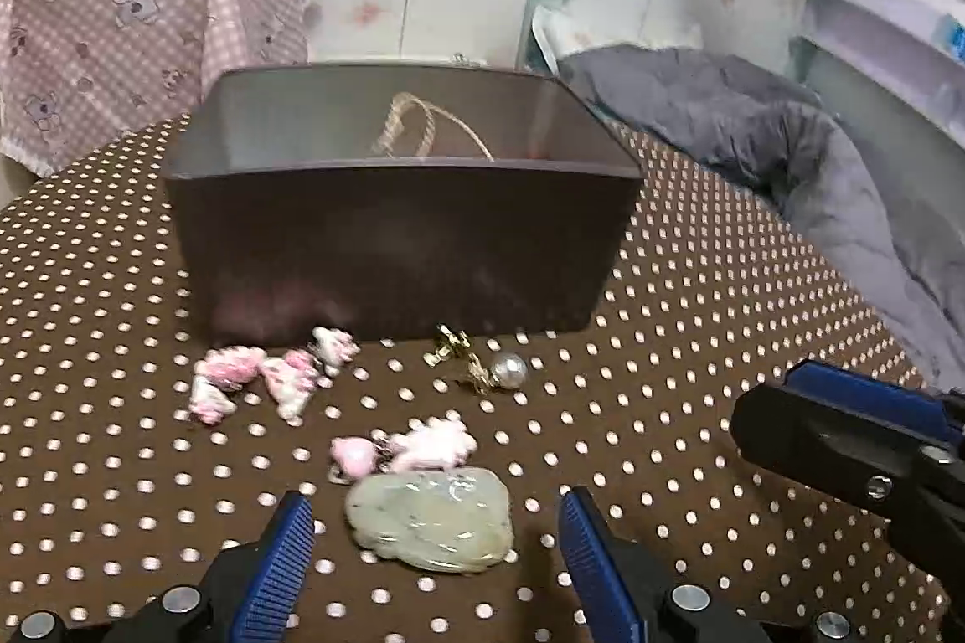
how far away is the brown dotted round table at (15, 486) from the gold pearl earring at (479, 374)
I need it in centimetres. The distance is about 16 centimetres.
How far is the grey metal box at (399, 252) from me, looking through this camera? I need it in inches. Somewhere near 6 inches.
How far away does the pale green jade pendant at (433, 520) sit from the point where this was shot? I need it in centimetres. 13 centimetres or so.
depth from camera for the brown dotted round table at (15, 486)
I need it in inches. Roughly 5 inches.
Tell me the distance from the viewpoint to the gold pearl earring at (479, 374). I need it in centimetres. Estimated at 16 centimetres.
